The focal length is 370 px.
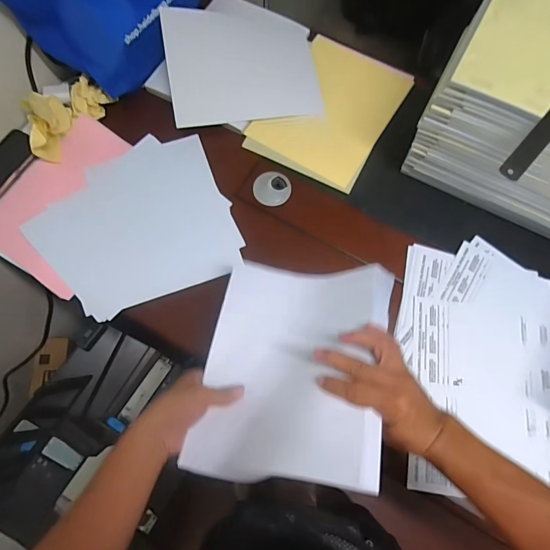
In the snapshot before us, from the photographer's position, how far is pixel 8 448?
0.764 m

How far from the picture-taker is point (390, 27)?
1619 millimetres

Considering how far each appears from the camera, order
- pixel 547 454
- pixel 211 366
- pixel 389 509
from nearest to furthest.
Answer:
1. pixel 211 366
2. pixel 547 454
3. pixel 389 509

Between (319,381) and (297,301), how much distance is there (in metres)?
0.146

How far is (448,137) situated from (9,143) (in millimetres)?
775

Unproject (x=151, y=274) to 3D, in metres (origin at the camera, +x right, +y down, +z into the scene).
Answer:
(-0.208, -0.001, 0.619)

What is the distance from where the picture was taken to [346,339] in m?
0.431

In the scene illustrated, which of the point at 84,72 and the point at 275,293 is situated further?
the point at 84,72

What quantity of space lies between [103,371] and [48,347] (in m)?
0.264

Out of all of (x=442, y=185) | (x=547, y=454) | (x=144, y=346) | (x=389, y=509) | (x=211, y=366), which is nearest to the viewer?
(x=211, y=366)

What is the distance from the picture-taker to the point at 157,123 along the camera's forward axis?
0.697 meters

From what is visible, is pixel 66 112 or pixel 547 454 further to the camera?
pixel 66 112

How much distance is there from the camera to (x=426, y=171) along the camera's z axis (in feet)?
2.061

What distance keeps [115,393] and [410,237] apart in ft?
2.510

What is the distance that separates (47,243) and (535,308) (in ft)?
2.565

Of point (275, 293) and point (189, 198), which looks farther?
point (189, 198)

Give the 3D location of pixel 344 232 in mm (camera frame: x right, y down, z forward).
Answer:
(117, -70, 616)

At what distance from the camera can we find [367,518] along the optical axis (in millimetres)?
752

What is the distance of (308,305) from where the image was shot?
1.713 ft

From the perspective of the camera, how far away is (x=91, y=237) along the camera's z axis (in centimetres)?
60.3

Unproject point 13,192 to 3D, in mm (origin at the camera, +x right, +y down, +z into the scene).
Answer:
(-462, -145, 653)

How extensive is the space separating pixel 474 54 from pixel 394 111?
214 mm

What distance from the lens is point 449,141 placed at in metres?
0.556
